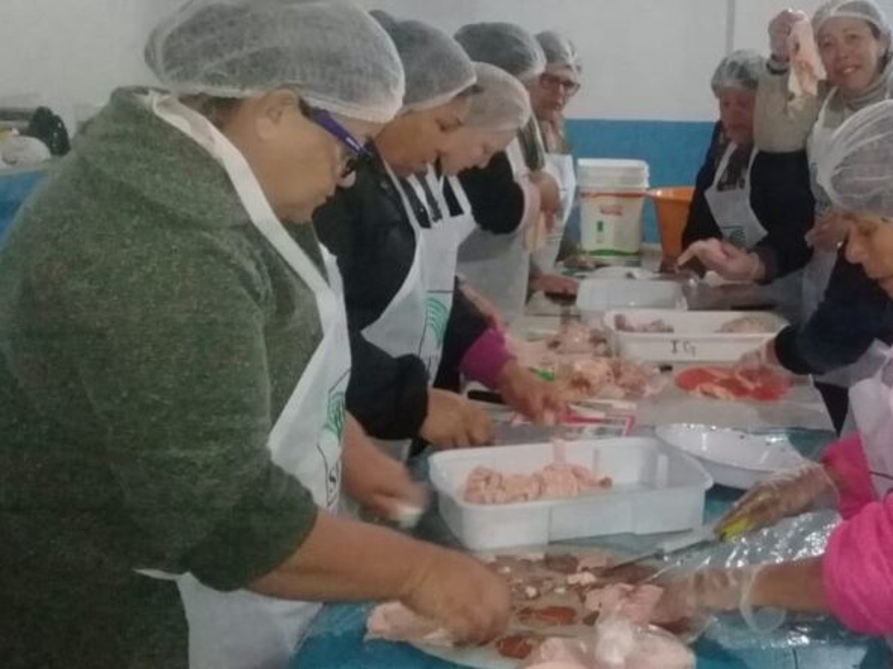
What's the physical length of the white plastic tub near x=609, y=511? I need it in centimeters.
42
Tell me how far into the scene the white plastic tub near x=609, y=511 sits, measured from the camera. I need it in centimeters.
296
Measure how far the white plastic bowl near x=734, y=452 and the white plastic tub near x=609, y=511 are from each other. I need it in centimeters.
45
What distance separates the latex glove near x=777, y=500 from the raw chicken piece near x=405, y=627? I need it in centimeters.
69
